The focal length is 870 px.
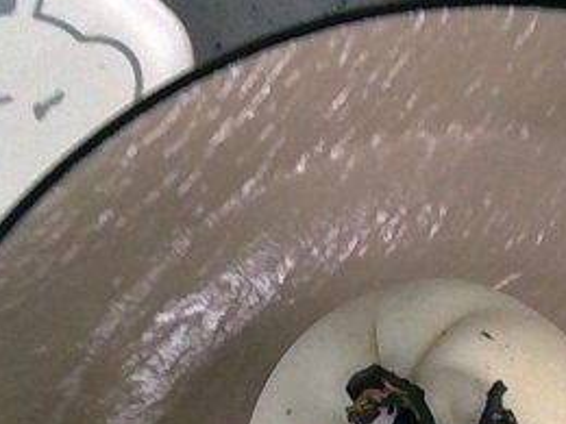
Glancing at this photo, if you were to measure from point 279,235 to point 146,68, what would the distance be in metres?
0.09

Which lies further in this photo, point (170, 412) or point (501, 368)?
point (170, 412)

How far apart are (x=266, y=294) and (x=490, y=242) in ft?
0.15

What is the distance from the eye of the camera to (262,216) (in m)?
0.18

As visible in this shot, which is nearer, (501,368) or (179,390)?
(501,368)

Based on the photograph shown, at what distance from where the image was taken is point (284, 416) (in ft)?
0.35

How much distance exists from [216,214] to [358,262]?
31 mm

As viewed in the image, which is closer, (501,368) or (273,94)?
(501,368)

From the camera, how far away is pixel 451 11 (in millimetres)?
178

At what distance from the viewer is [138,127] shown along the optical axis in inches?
7.16

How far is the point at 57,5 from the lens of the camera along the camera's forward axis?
0.905ft

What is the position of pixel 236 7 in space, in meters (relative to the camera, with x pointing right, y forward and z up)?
(-0.013, 0.262, 0.060)

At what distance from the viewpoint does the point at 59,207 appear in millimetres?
178

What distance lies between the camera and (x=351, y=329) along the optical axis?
0.11m

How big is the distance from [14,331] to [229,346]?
0.04 metres

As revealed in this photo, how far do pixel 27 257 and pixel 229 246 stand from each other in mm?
40

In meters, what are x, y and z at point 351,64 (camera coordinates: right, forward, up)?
(0.014, 0.182, 0.031)

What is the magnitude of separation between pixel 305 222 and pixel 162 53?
0.09 meters

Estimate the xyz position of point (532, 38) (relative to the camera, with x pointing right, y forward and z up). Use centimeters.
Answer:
(5.1, 17.4, 3.5)

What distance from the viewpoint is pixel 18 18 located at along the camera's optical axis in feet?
0.91

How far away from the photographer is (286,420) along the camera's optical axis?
107 millimetres
